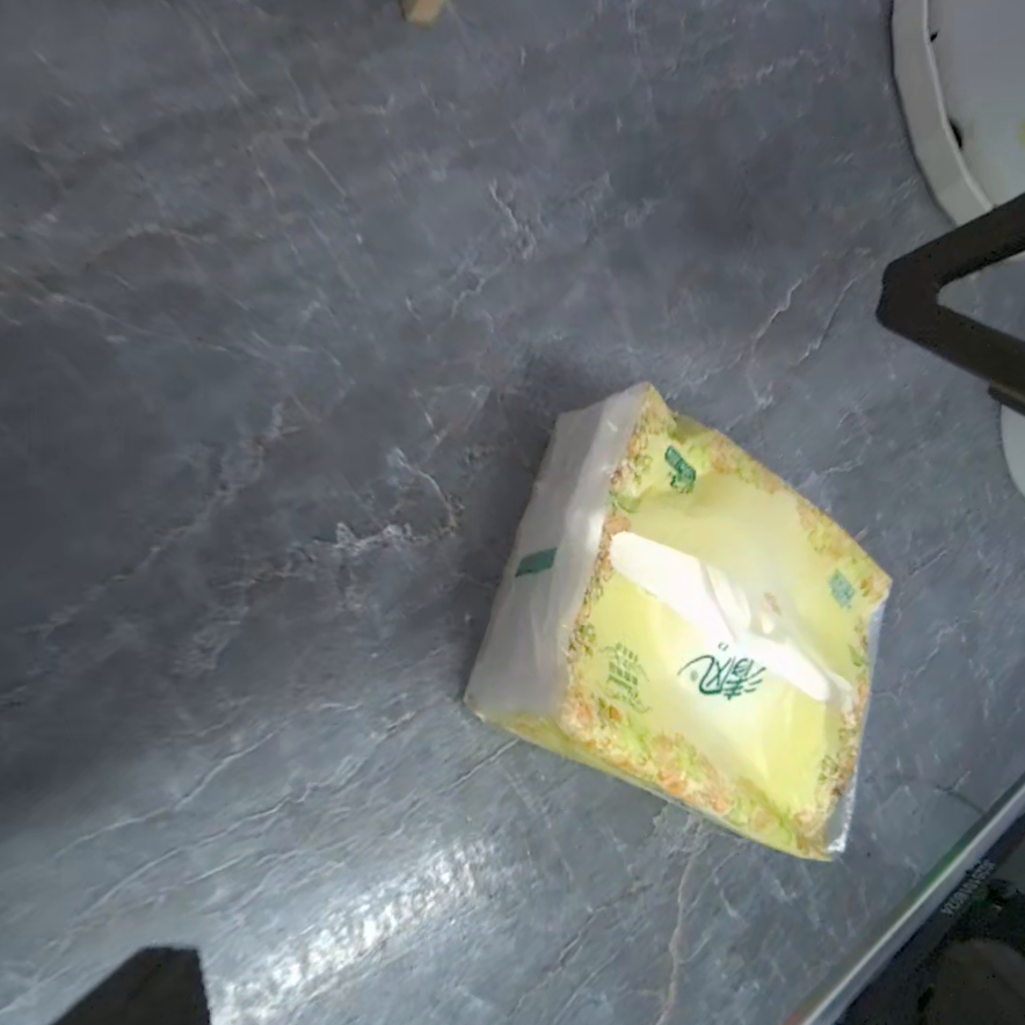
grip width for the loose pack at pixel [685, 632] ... 12 centimeters.
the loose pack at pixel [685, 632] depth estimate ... 21 centimeters.
